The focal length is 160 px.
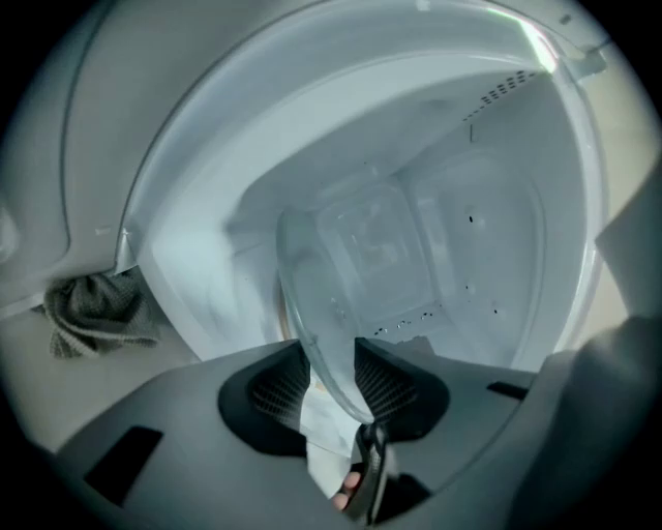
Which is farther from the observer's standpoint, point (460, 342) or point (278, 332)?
point (460, 342)

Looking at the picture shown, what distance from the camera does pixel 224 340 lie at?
0.219 ft

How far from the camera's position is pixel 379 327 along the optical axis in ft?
1.050

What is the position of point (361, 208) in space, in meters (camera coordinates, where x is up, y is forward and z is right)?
(0.099, 0.267, 0.052)

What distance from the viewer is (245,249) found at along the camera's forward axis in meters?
0.105

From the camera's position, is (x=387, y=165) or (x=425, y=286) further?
(x=425, y=286)

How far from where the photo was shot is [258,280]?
11.2 cm

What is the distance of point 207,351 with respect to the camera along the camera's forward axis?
6.1 centimetres

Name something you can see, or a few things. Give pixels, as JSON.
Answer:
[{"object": "clear glass turntable plate", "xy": [341, 280]}, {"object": "grey cloth", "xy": [93, 311]}]

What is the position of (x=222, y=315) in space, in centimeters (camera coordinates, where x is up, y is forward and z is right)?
(-2.8, 7.2, -5.9)

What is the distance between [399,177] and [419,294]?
0.231m

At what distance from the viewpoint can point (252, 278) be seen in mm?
107

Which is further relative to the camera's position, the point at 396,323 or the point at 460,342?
the point at 396,323

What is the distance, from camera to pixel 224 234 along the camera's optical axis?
88 mm

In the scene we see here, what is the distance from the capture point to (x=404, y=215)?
0.257 m

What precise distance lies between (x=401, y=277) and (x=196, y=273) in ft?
1.031

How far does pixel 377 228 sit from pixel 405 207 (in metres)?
0.063

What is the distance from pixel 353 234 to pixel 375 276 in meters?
0.097
